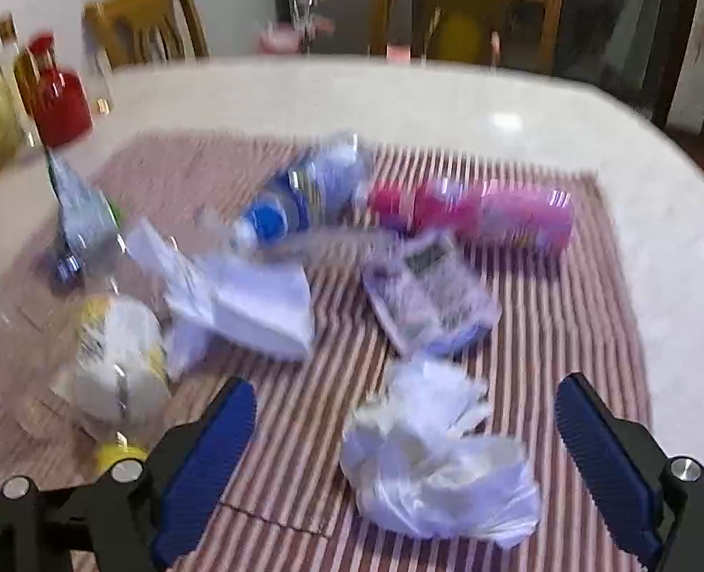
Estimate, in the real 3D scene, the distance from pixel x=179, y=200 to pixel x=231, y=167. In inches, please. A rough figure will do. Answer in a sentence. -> The distance from pixel x=179, y=200 to pixel x=231, y=167 is 3 inches.
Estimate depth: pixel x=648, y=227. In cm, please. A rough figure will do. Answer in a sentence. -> The camera sees pixel x=648, y=227 at a depth of 36 centimetres.
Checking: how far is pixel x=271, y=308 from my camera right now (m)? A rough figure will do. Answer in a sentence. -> In camera coordinates, pixel x=271, y=308 has a depth of 0.27 metres.
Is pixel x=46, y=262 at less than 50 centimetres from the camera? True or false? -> True.
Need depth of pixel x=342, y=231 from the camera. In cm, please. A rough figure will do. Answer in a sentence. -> The camera sees pixel x=342, y=231 at a depth of 32 centimetres.
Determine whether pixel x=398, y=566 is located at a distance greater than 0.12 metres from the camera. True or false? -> True.
